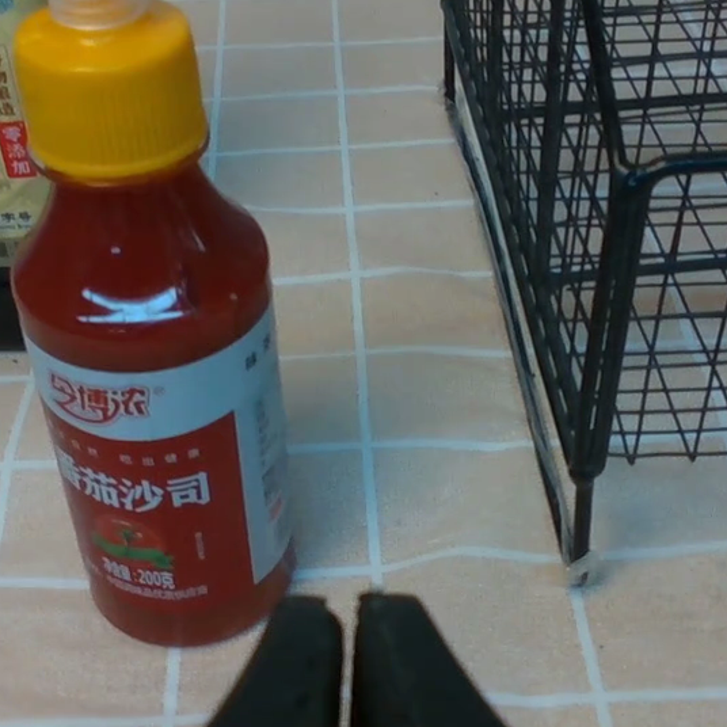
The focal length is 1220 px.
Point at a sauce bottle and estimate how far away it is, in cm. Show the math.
Location: (144, 292)
Endpoints: (12, 272), (266, 246)
Size in the image = sqrt((266 - 12)^2 + (272 - 246)^2) = 255 px
Real size ≈ 4.8 cm
Distance from the camera = focal length * real size / size in the image = 1220 * 4.8 / 255 = 23.0 cm
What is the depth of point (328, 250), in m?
0.400
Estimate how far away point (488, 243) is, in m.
0.402
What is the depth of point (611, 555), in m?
0.299
